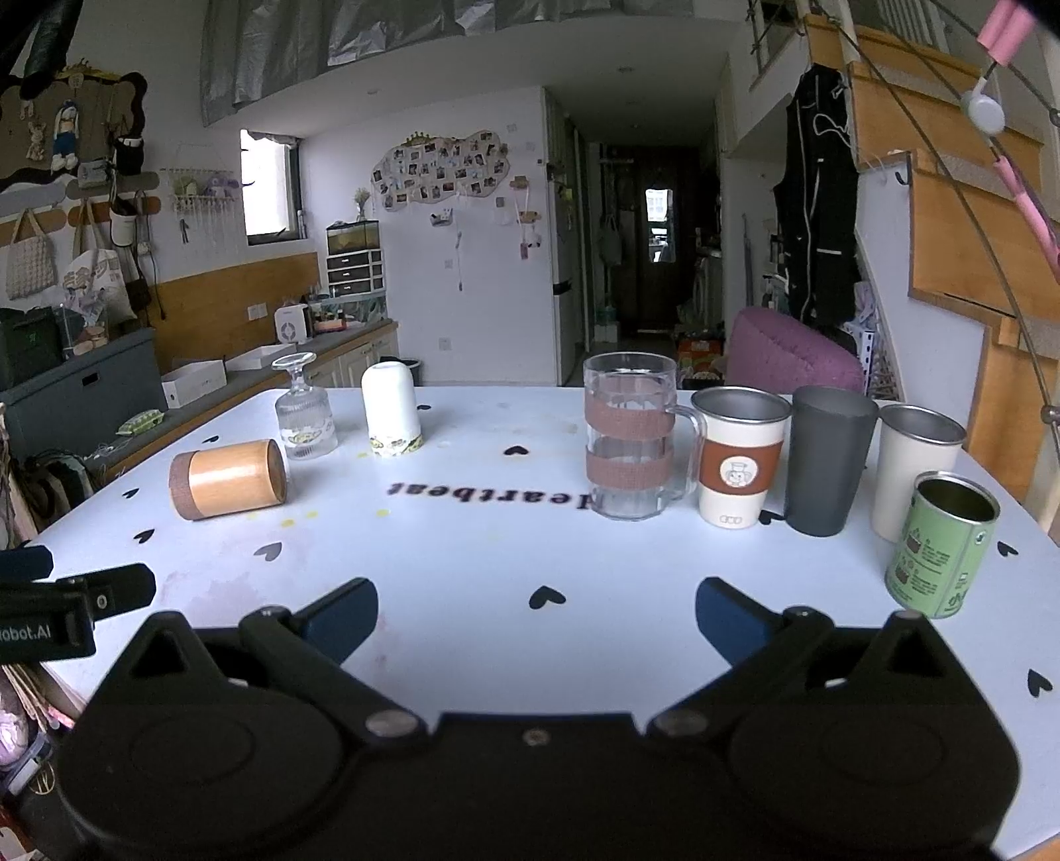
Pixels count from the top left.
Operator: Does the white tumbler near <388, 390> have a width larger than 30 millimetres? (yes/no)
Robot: Yes
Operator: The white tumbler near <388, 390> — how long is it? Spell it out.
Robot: One hundred three millimetres
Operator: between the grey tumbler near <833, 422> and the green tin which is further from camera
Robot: The grey tumbler
